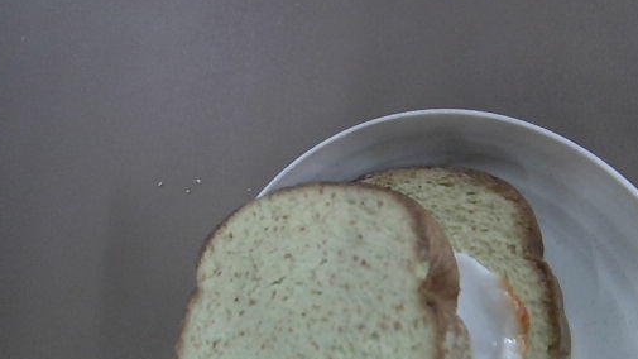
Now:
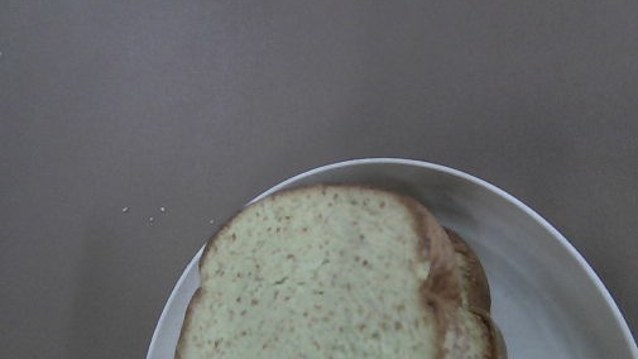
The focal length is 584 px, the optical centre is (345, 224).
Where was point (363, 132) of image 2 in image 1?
[400, 88]
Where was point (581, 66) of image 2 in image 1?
[626, 5]
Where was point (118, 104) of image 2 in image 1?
[145, 79]
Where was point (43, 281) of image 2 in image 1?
[81, 259]
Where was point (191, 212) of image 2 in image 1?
[227, 182]
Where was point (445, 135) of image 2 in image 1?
[486, 86]
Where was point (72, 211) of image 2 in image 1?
[106, 189]
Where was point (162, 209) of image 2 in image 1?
[197, 180]
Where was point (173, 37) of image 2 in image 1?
[198, 8]
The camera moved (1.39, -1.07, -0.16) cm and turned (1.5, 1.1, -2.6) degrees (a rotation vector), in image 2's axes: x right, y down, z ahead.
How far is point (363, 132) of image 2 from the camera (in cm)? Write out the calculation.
Match in image 1: (400, 88)
Lens distortion: small
With the camera's turn undone = (400, 88) rotated by (-1.5, -1.1, 2.6) degrees = (394, 107)
Shift in x = 394 - 363 = 31 px
Pixels from centre = 394 - 345 = 49 px
Depth = (focal length × move right - pixels from centre × move ahead) / shift = (584 × 1.39 - 49 × (-0.16)) / 31 = (811.76 - (-7.84)) / 31 = 819.6 / 31 = 26.4 cm
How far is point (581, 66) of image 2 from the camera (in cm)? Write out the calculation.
Match in image 1: (626, 5)
Lens distortion: small
With the camera's turn undone = (626, 5) rotated by (-1.5, -1.1, 2.6) degrees = (619, 37)
Shift in x = 619 - 581 = 38 px
Pixels from centre = 619 - 345 = 274 px
Depth = (focal length × move right - pixels from centre × move ahead) / shift = (584 × 1.39 - 274 × (-0.16)) / 38 = (811.76 - (-43.84)) / 38 = 855.6 / 38 = 22.5 cm
